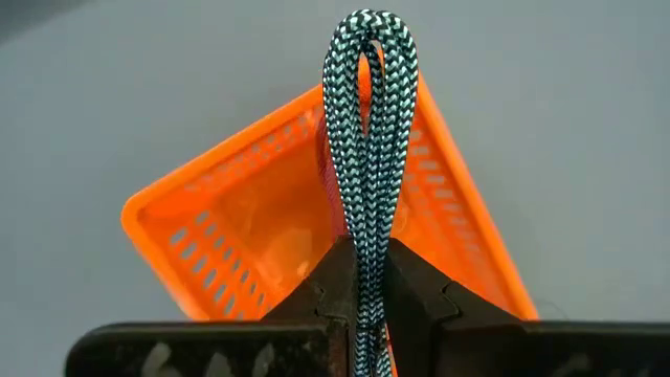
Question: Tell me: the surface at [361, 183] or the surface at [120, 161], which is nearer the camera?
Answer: The surface at [361, 183]

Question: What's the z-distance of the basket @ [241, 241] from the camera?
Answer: 0.166 m

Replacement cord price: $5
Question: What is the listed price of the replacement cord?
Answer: $5

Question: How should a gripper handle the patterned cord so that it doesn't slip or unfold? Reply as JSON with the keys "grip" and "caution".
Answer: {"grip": "Pinch all the strands together firmly between the jaws", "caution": "Move slowly so the loops don't slip out or snag"}

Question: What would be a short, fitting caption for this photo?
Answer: Gripper holding a looped cord over a basket

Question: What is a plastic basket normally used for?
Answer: It is normally used for storing, sorting or carrying small items.

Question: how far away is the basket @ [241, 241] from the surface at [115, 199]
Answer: 0.060 m

